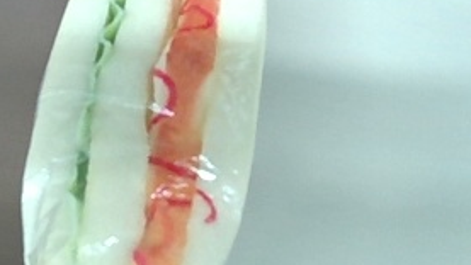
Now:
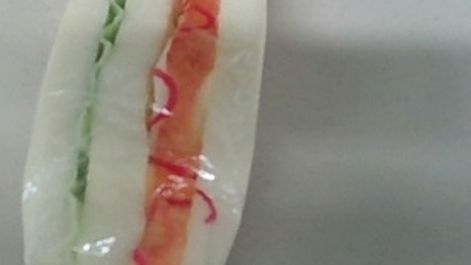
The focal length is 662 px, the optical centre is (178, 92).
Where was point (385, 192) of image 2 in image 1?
out of view
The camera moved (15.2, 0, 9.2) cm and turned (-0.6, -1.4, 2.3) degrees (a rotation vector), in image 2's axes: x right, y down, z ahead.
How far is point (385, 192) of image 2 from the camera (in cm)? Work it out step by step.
Match in image 1: out of view, so can't triangulate
Depth by eye: about 21.3 cm
